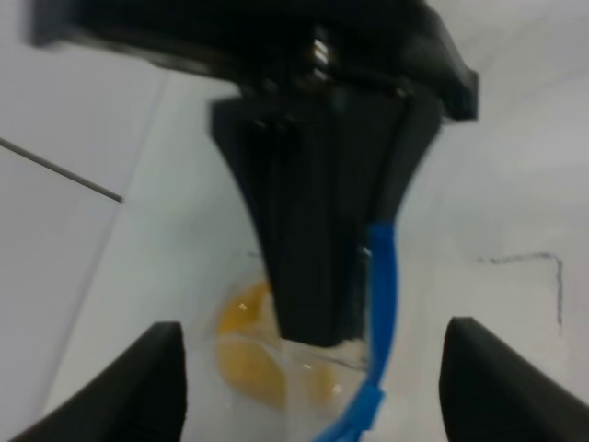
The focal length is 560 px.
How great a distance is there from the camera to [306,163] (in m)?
0.161

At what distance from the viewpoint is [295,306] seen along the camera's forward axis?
0.562 feet

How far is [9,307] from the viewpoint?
576mm

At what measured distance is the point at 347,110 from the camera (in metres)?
0.157

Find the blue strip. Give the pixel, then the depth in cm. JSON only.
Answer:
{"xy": [382, 295], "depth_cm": 17.0}

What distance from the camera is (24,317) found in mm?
586

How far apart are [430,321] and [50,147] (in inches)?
18.62

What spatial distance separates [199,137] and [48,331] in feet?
0.862

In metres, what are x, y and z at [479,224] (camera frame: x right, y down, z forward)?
(0.123, 0.000, 0.384)

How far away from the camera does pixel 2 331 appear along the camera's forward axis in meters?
0.568

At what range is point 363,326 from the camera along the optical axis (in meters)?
0.171

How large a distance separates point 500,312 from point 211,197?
0.287 m

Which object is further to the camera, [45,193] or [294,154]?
[45,193]

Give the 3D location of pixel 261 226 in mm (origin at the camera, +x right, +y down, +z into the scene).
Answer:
(-12, 0, 176)

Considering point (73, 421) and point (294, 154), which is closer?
point (73, 421)

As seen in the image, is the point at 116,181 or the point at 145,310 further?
the point at 116,181

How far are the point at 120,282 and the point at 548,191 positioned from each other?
41.1 cm

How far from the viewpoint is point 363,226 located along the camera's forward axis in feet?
0.547
